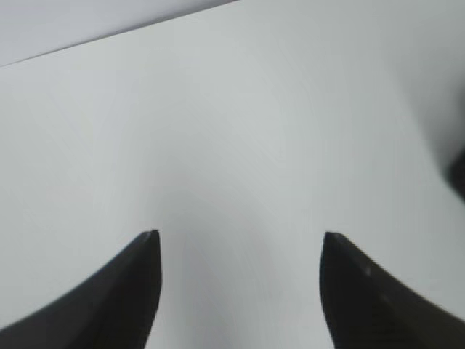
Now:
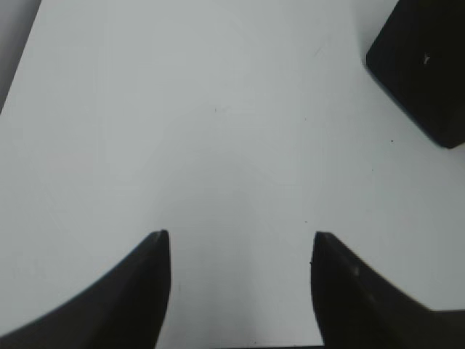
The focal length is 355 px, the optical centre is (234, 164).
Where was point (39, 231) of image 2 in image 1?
out of view
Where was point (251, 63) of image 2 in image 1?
[255, 221]
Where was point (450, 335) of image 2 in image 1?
on the gripper
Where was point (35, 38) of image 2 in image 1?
out of view
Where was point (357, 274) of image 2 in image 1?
on the gripper
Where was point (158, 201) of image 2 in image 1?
out of view
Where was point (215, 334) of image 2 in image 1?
out of view
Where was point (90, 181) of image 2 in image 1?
out of view
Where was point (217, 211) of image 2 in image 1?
out of view
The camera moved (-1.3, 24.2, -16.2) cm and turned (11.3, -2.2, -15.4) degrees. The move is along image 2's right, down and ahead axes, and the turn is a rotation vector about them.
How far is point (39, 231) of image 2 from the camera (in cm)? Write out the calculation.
In image 1: out of view, so can't triangulate
Depth by eye ≈ 35.1 cm
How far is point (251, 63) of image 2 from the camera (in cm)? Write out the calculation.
In image 1: (255, 221)
Lens distortion: small
Corrected for the turn = (255, 221) rotated by (-11.3, 2.2, 15.4) degrees = (244, 301)
Parallax in y = 301 - 63 = 238 px
Pixels from centre = 301 - 164 = 137 px
Depth = (focal length * move down - pixels from centre * move ahead) / parallax = (355 * 24.2 - 137 * (-16.2)) / 238 = (8591 - (-2219.4)) / 238 = 10810.4 / 238 = 45.4 cm
